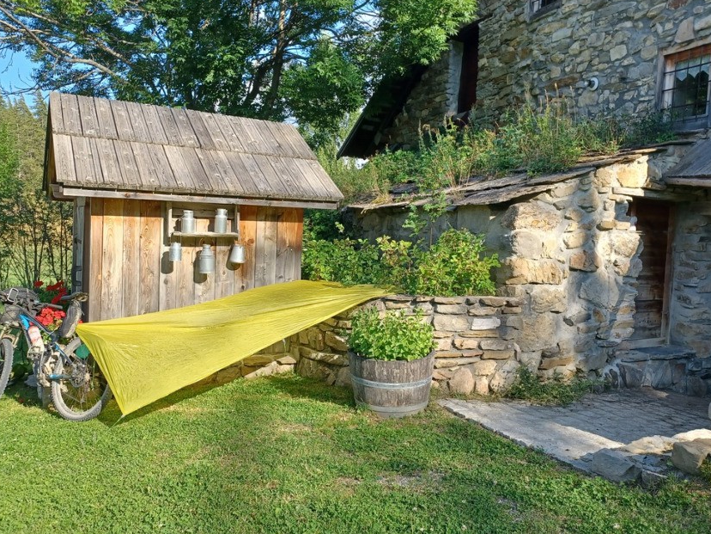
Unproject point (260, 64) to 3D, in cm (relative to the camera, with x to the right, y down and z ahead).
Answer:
(-185, -397, 1143)

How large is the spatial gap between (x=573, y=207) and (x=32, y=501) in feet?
17.9

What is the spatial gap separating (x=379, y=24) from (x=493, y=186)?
18.5 feet

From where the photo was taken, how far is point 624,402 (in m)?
6.12

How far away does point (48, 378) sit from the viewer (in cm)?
506

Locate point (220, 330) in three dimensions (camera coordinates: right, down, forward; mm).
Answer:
(-1120, 527, 4856)

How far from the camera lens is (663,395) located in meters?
6.54

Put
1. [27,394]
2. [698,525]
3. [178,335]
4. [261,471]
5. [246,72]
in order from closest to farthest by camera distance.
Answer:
[698,525], [261,471], [178,335], [27,394], [246,72]

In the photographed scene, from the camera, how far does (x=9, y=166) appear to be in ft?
40.7

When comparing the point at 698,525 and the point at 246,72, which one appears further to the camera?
the point at 246,72

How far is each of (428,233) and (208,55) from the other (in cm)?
537

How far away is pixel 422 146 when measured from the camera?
927 cm

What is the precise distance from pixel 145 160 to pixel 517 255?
3.82 meters

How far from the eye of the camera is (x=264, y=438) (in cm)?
452

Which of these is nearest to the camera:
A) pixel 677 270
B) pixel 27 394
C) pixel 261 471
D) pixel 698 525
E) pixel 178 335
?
pixel 698 525

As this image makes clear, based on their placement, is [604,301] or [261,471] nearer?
[261,471]

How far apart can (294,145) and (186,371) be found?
10.6 feet

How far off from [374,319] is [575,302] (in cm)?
257

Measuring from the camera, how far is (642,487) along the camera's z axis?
3.63m

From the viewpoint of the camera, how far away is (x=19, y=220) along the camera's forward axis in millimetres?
11501

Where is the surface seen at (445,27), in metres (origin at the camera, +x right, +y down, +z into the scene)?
(1.56, -4.15, 10.04)

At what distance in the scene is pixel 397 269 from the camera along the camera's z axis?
6.44 meters

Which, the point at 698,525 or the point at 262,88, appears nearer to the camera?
the point at 698,525
